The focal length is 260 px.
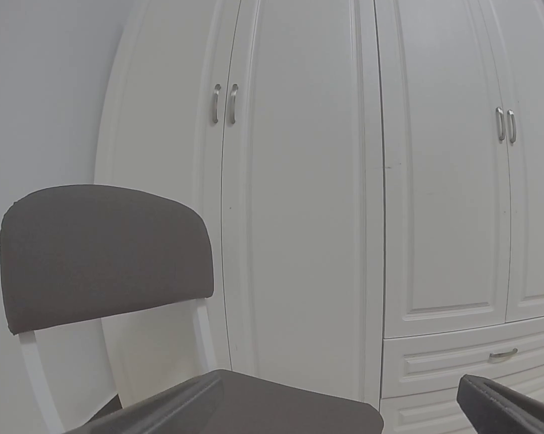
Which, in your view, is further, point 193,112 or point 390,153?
point 193,112

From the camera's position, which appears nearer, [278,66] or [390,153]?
[390,153]

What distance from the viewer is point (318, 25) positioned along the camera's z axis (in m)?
0.654

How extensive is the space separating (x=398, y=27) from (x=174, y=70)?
0.649m

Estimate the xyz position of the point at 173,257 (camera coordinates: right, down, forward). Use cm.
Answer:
(-19.0, 7.3, 49.1)

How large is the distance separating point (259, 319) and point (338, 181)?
39.1 centimetres

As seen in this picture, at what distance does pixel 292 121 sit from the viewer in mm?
642

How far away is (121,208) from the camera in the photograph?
0.430m

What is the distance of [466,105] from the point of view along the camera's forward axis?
57.9 centimetres

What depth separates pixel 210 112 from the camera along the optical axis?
675 mm

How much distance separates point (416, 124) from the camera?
0.597m

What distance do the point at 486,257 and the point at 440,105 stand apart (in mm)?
448

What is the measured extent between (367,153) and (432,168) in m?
0.177

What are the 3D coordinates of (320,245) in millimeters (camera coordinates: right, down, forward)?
(114, 68, 611)

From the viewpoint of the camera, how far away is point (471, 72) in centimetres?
58.2

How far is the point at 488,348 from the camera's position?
514 mm

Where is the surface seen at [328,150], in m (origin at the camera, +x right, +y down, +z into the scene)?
(0.134, -0.167, 0.624)

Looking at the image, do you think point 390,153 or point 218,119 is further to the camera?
point 218,119

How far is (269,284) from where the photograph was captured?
0.623m

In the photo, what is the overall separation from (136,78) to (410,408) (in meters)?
1.259

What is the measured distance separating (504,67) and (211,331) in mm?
1187
